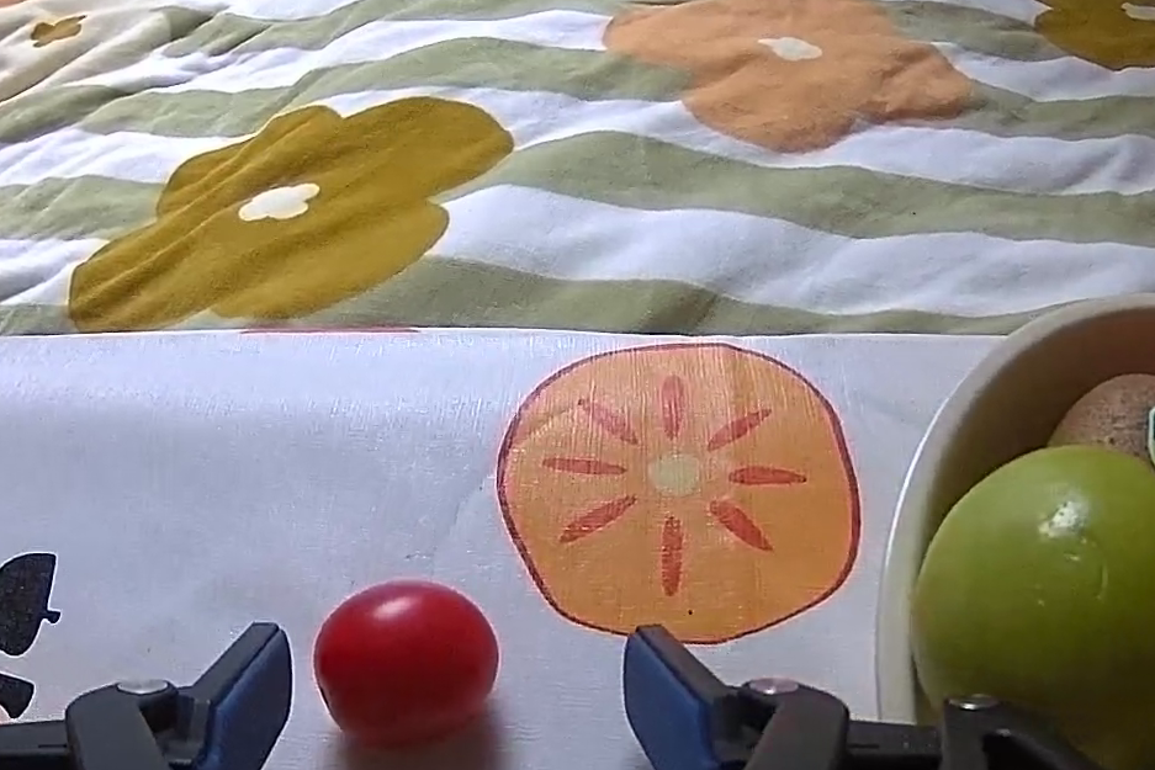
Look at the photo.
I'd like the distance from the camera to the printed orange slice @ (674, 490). About 19.9 centimeters
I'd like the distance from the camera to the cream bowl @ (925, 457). About 15.4 centimeters
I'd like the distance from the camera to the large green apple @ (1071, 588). About 10.6 centimeters
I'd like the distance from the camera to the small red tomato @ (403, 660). About 15.8 centimeters
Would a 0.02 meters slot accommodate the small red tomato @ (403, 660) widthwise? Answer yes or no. No
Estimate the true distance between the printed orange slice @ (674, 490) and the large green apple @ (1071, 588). About 10.1 centimeters
